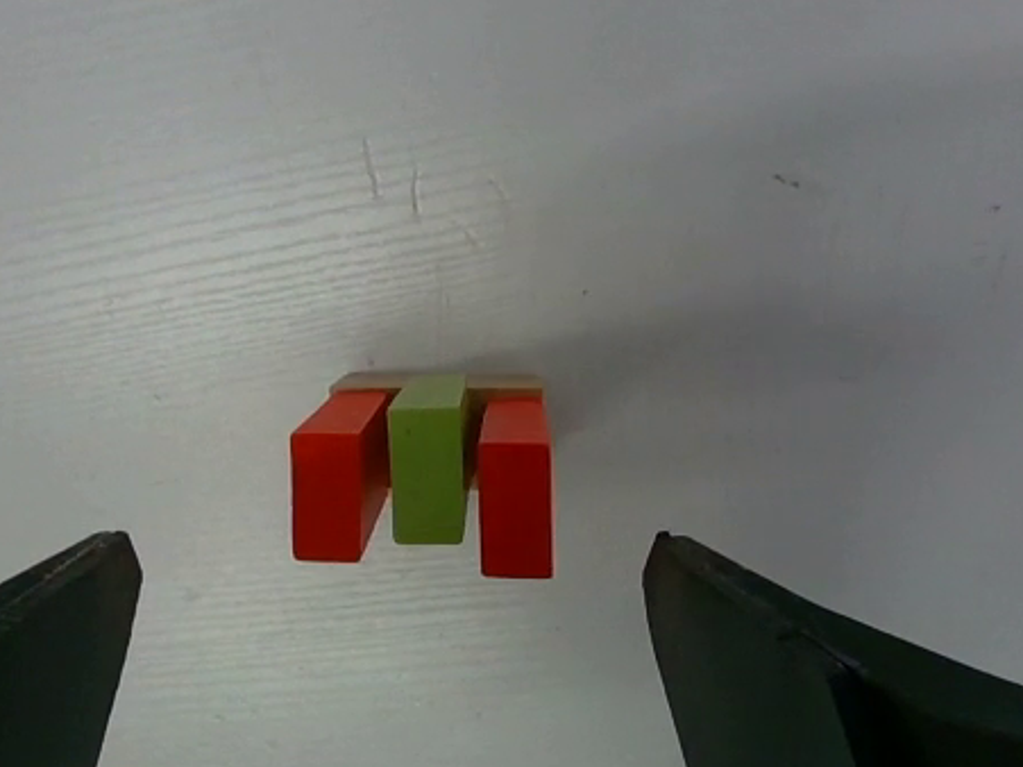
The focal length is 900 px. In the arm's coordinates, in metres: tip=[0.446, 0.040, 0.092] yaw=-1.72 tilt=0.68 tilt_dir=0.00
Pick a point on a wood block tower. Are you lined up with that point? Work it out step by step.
Wood block tower: at (425, 475)
Where the gripper would land if lowered vertically: (399, 521)
Gap right in the picture ≈ 0.006 m
Gap up in the picture ≈ 0.010 m
Picture right, in the arm's axes = (cos(yaw), sin(yaw)) = (cos(-1.72), sin(-1.72)) = (-0.149, -0.989)
Picture up, in the arm's axes = (-sin(yaw), cos(yaw)) = (0.989, -0.149)
Move = gap right × picture right + gap up × picture up = 0.006 × (-0.149, -0.989) + 0.010 × (0.989, -0.149) = (0.009, -0.007) m
Target = tip + move = (0.446, 0.040) + (0.009, -0.007) = (0.455, 0.033) m
Length of the move = √(0.009² + (-0.007)²) = 0.011 m
Lined up (within 0.02 m)? 0.011 < 0.02, so yes
